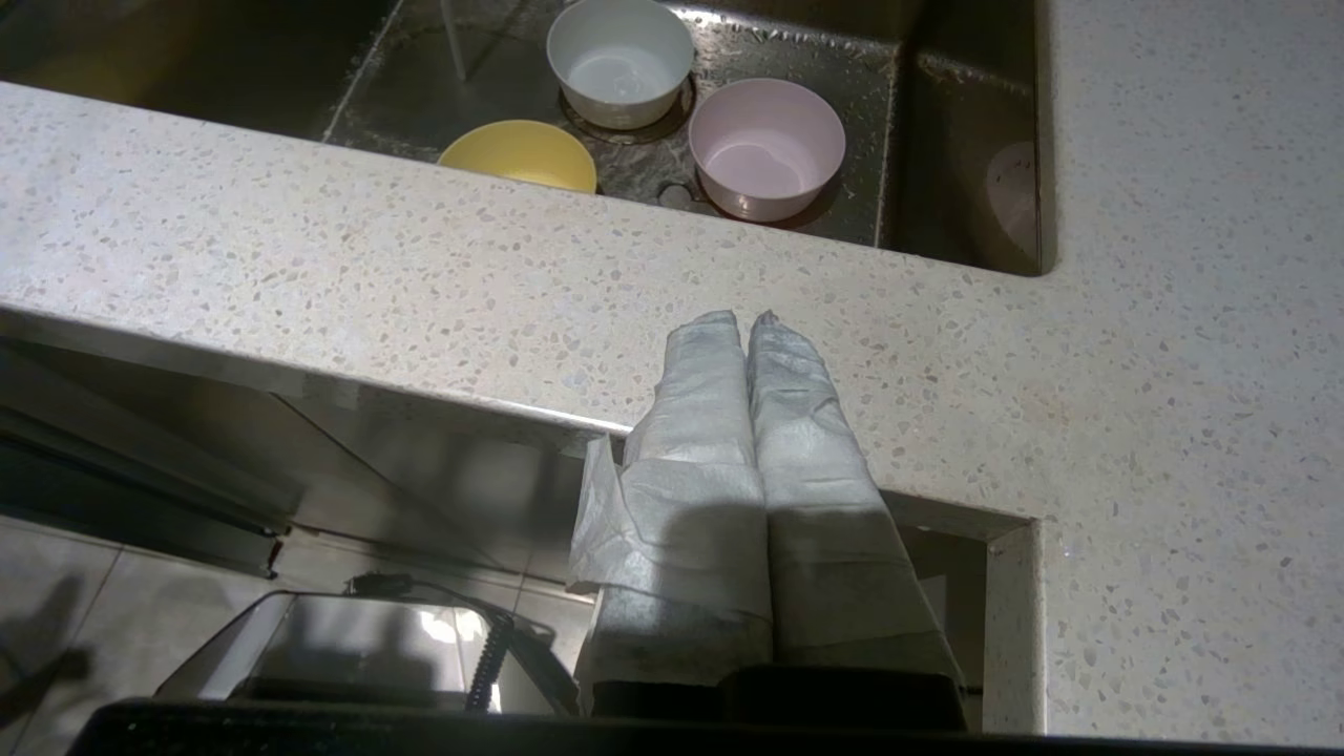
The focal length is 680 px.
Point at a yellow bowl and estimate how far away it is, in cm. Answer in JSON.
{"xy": [525, 150], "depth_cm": 52.4}
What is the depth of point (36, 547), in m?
1.007
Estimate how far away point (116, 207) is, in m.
0.270
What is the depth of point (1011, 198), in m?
0.323
